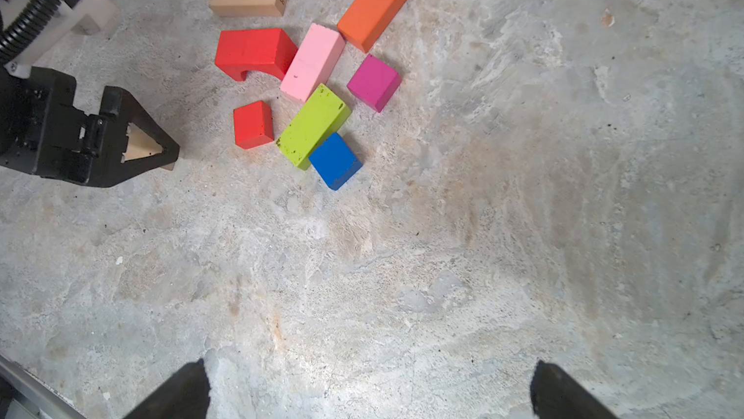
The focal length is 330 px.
<question>Looking at the image, how far left or right of the fingertips is the blue cube at x=333, y=159 in mm?</question>
<answer>23 millimetres left.</answer>
<question>From the tips of the fingers, how far forward along the approach axis is the red block at x=261, y=50 in mm?</question>
<answer>235 millimetres.</answer>
<question>Does pointing the jaws straight at the magenta cube at x=372, y=85 require an upward or a downward shift in the gripper camera image?</question>
<answer>Up.</answer>
<question>In the gripper's frame of reference, is the red block at x=261, y=50 up or down from the jaws' axis, and how much in mm?</question>
<answer>63 millimetres up.</answer>
<question>how far in front of the tool tip is the magenta cube at x=372, y=85, along the approach
Use mm.</question>
<answer>201 millimetres.</answer>
<question>Which side of the fingers is the magenta cube at x=372, y=85 on, and how far over in mm?</question>
<answer>7 millimetres right.</answer>
<question>Sideways move to line up with the red block at x=261, y=50, please. Use mm.</question>
<answer>84 millimetres left.</answer>
